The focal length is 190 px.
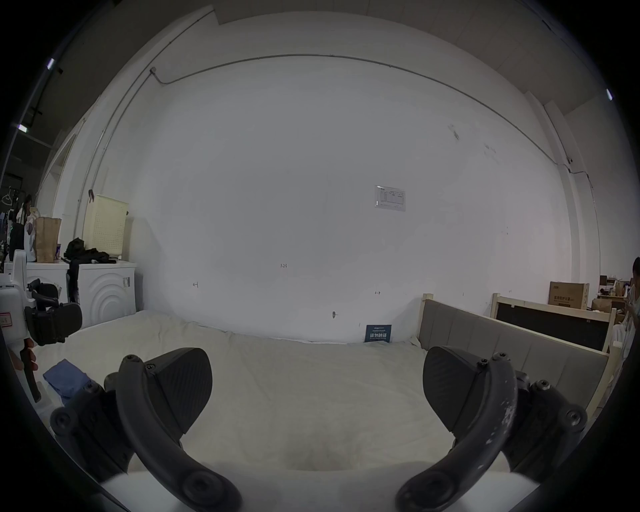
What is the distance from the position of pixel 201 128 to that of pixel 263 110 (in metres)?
0.577

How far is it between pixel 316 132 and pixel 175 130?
1.387 m

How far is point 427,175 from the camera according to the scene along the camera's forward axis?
1.217m

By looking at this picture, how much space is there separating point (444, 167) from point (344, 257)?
1.145 metres

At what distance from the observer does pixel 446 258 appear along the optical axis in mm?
1198

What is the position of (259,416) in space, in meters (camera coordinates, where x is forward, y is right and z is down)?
(0.427, -0.186, 0.491)

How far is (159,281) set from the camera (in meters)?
1.145

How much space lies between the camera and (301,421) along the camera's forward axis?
43.2 cm

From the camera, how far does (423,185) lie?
121.3 centimetres

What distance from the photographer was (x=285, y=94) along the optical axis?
1.209m

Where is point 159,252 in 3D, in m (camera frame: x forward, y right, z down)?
(1.155, -1.286, -0.036)

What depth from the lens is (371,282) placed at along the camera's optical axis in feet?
3.871

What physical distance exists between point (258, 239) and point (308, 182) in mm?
498

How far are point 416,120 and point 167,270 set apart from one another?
2.401m

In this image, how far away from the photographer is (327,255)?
1180 mm

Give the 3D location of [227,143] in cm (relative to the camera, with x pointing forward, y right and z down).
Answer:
(118.9, -71.8, -87.6)

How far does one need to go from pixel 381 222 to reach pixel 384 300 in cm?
51.0

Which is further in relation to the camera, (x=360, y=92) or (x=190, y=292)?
(x=360, y=92)

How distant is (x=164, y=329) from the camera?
2.667ft
